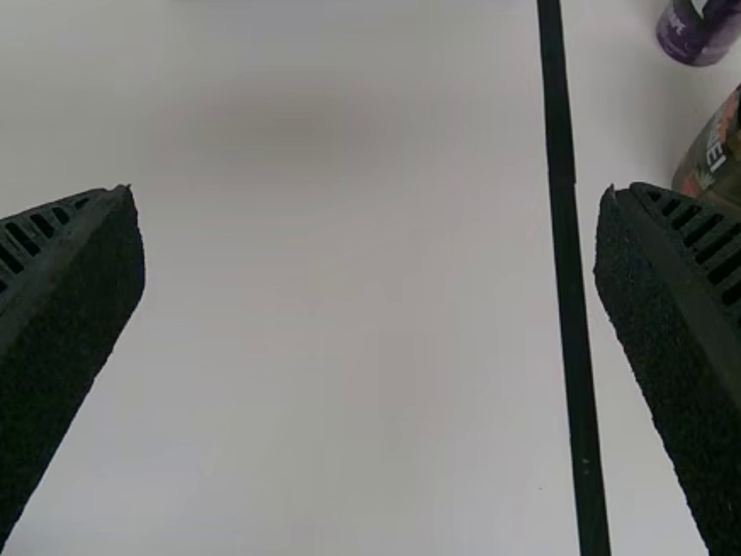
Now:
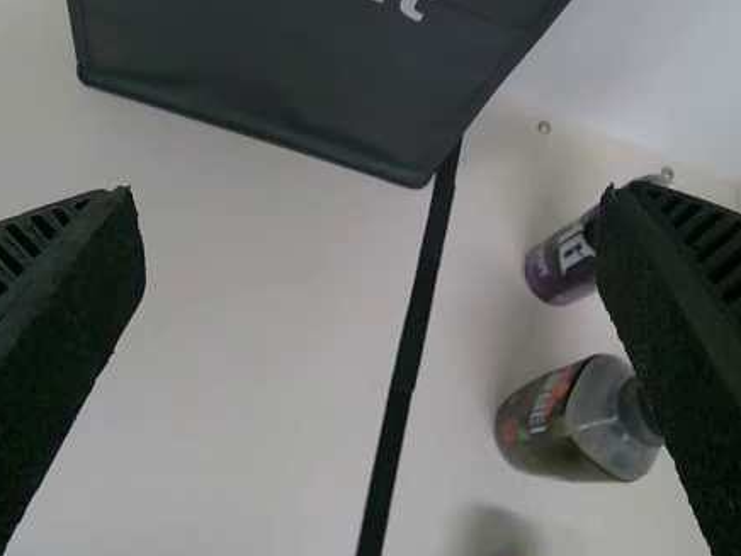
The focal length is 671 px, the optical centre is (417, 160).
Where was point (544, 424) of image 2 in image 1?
[723, 153]
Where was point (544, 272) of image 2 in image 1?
[680, 28]
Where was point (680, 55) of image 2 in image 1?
out of view
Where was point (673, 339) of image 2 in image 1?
on the gripper
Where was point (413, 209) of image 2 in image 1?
[520, 14]
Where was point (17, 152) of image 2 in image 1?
[132, 72]
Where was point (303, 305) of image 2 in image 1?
[438, 132]
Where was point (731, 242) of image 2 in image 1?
on the gripper
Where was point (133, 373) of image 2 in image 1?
[295, 232]
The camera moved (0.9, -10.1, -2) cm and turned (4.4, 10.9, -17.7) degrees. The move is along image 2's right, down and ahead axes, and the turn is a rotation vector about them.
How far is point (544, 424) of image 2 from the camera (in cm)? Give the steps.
Same point in image 1: (723, 153)
Lens distortion: small
With the camera's turn undone = (723, 153) rotated by (-4.4, -10.9, 17.7) degrees = (564, 272)
Shift in y = 272 − 424 = -152 px
Pixels from centre = 272 − 160 = 112 px
Depth = (focal length × move down − pixels from centre × move ahead) ÷ shift = (671 × (-10.1) − 112 × (-2)) ÷ (-152) = (-6777.1 − (-224)) ÷ (-152) = -6553.1 ÷ (-152) = 43.1 cm
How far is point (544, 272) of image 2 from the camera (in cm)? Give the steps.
Same point in image 1: (680, 28)
Lens distortion: small
With the camera's turn undone = (680, 28) rotated by (-4.4, -10.9, 17.7) degrees = (559, 148)
Shift in y = 148 − 272 = -124 px
Pixels from centre = 148 − 160 = -12 px
Depth = (focal length × move down − pixels from centre × move ahead) ÷ shift = (671 × (-10.1) − (-12) × (-2)) ÷ (-124) = (-6777.1 − 24) ÷ (-124) = -6801.1 ÷ (-124) = 54.8 cm
